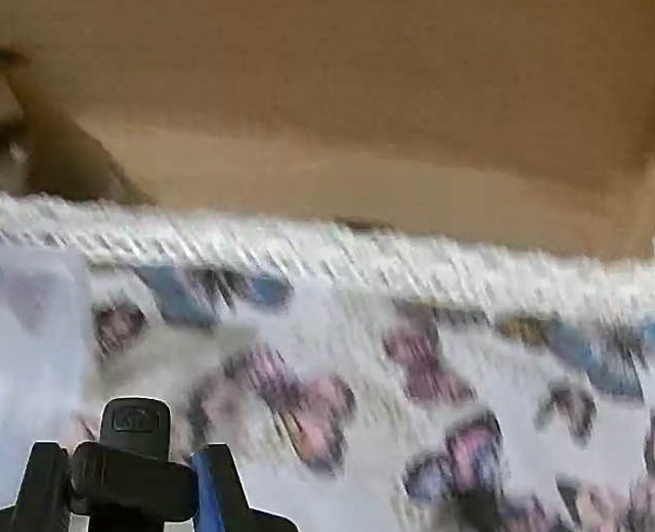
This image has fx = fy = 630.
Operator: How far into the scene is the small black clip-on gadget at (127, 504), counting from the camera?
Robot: It's roughly 4.1 inches from the lens.
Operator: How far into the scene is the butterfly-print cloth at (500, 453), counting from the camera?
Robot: It's roughly 10.9 inches from the lens.
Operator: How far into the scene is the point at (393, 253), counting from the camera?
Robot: It's roughly 14.2 inches from the lens.
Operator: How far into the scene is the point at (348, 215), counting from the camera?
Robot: It's roughly 17.1 inches from the lens.
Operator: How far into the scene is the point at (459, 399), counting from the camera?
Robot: It's roughly 11.9 inches from the lens.
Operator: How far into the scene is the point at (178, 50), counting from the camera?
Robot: It's roughly 14.6 inches from the lens.
